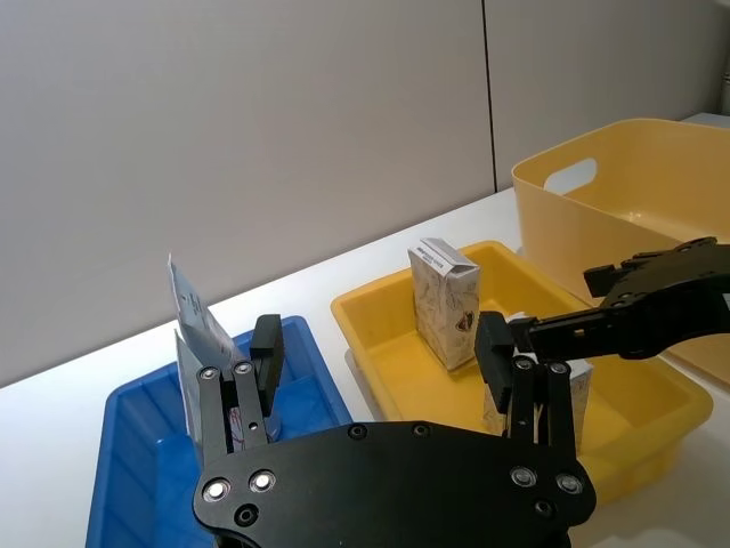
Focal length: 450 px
How far away from the viewer does the point at [651, 456] sit (millimetres)? Return JSON.

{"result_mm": 243}

depth of the point at [630, 470]
Answer in millimetres. Return JSON.

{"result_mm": 240}

How far does the camera sit from the point at [88, 193] (millimetres)? Return JSON.

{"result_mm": 463}

Estimate the distance between the camera and the point at [485, 123]. Answer in millimetres. Return JSON.

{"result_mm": 657}

the point at [470, 331] further than 300 mm from cam
Return JSON.

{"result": true}

Please report the distance between the lens and the point at [441, 395]. Answer in millimetres. Return JSON.

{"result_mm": 376}

Depth to the point at [26, 290], please. Answer in millimetres. Return JSON.

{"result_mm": 476}

